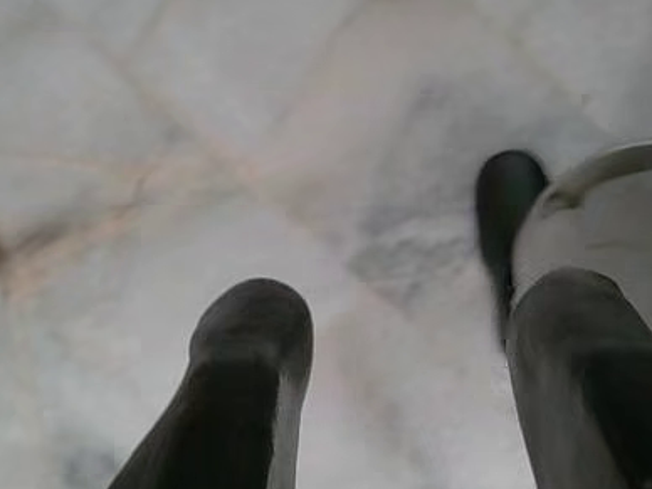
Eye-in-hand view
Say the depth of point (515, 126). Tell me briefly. About 57.6 centimeters from the camera.
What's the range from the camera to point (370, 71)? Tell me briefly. 58.8 centimeters from the camera.
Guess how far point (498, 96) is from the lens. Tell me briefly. Somewhere near 57.7 centimeters.
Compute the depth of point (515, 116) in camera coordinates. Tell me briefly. Point (515, 116) sits about 57.6 centimeters away.
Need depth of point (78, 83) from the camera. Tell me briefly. The depth is 62.3 centimeters.
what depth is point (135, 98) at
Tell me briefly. About 61.7 centimeters.
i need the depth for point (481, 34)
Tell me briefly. I'd say 57.5 centimeters.
